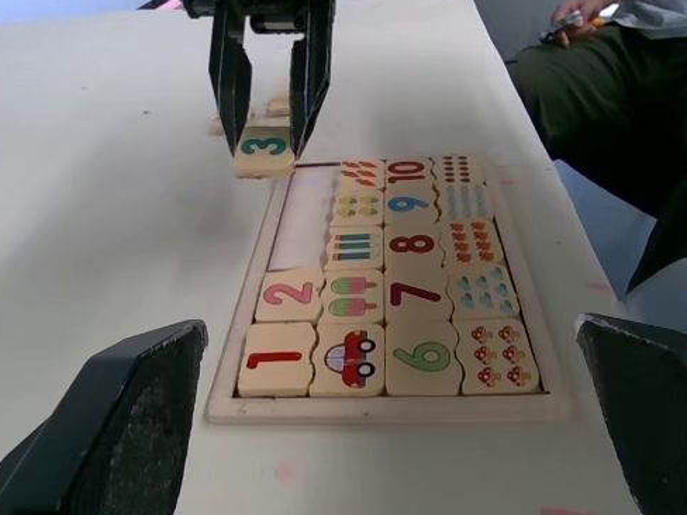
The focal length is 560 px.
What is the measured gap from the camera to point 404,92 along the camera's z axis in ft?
1.441

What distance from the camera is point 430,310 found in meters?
0.232

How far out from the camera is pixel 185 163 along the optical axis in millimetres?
369

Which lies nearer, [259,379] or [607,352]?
[607,352]

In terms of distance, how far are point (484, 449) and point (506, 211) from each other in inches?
5.79

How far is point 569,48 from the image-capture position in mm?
1022

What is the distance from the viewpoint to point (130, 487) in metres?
0.067

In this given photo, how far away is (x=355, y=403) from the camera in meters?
0.198

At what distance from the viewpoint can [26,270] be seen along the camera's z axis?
287 mm

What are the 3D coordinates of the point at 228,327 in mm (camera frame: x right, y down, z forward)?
(-49, 30, 238)

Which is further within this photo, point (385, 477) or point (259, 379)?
point (259, 379)

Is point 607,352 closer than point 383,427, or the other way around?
point 607,352

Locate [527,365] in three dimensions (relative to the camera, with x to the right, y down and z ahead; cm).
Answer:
(6.8, 4.0, 20.5)

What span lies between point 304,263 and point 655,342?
0.200m

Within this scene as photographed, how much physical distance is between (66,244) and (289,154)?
13.3 centimetres

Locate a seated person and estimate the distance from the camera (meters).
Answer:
(680, 68), 0.951 meters

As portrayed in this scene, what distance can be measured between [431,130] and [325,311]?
195 millimetres

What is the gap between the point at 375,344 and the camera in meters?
0.219
